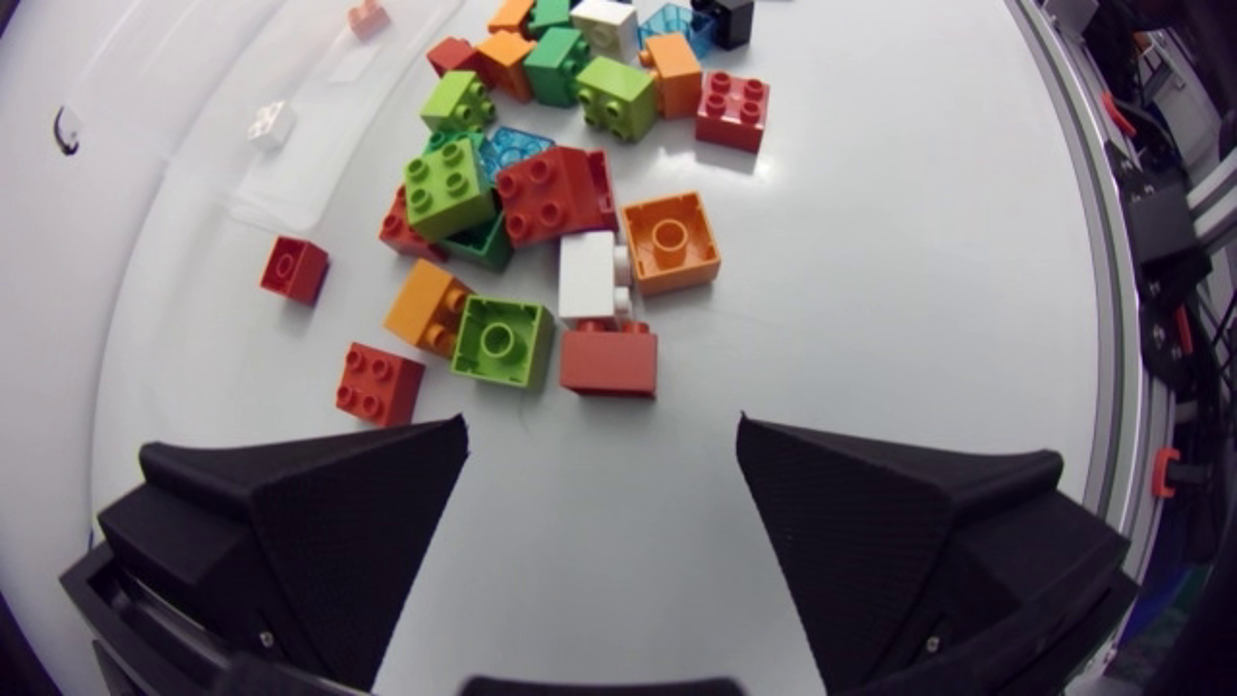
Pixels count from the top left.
Question: How wide should I open the fingers to get around the coral brick seen at column 609, row 362? Answer in cm. Number only.
Answer: 2.1

Question: Along whichever side is longest, how long is the coral brick seen at column 609, row 362? Answer in cm. Number only.
Answer: 3.1

